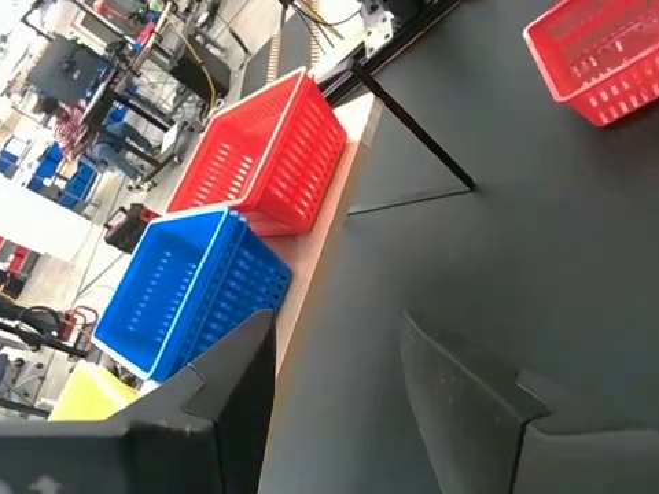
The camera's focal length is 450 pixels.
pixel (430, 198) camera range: 468 mm
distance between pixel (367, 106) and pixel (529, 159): 159 mm
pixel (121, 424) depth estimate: 34 mm
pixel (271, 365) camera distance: 91 mm
